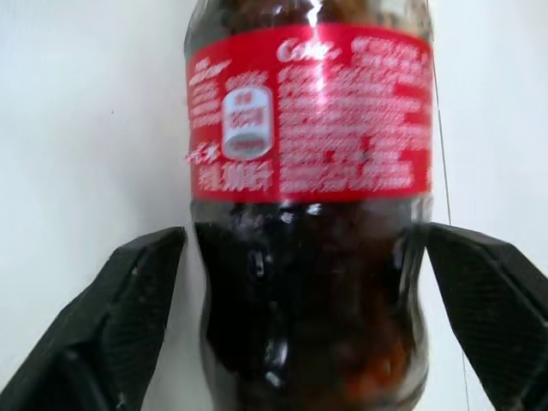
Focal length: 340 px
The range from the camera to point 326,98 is 6 centimetres.
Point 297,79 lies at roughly 6 centimetres from the camera.
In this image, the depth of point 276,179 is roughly 7 centimetres.
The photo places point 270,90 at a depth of 6 centimetres.
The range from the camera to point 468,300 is 8 centimetres.
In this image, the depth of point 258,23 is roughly 6 centimetres.
